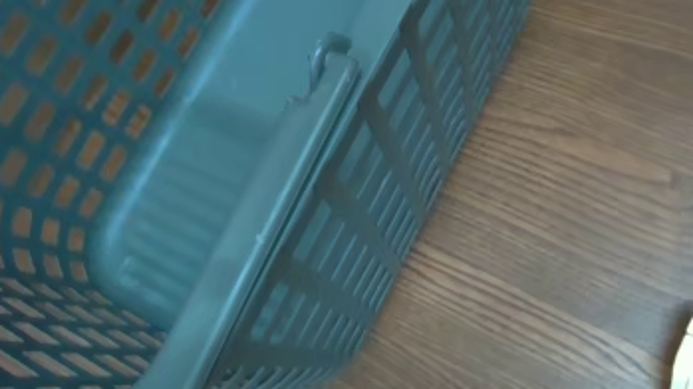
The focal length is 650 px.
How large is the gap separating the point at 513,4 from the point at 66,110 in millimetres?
301

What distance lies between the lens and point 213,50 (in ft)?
1.757

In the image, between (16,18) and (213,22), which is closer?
(16,18)

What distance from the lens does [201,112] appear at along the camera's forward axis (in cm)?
52.6

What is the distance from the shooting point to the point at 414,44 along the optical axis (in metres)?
0.262

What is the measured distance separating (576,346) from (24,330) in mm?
321

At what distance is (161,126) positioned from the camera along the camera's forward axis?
522mm

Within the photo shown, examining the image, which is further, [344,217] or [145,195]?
[145,195]

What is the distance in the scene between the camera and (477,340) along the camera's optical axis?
1.402ft

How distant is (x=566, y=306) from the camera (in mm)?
417

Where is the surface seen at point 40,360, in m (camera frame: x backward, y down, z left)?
(-0.316, 0.078, 0.141)

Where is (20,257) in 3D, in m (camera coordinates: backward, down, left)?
(-0.442, 0.041, 0.208)

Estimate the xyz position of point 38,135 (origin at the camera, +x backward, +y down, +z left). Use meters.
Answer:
(-0.449, -0.037, 0.198)

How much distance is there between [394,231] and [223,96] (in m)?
0.228

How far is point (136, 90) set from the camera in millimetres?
499

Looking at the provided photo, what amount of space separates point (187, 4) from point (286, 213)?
0.364 meters

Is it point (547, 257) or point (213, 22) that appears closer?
point (547, 257)

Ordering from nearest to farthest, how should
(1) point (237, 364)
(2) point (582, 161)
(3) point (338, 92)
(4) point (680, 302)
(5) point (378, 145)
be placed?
(3) point (338, 92), (1) point (237, 364), (5) point (378, 145), (4) point (680, 302), (2) point (582, 161)

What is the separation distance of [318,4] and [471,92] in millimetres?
190

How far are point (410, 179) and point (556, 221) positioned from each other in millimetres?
149

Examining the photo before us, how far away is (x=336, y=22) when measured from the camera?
1.708 ft

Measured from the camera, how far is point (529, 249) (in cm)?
43.7

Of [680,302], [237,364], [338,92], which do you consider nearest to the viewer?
[338,92]
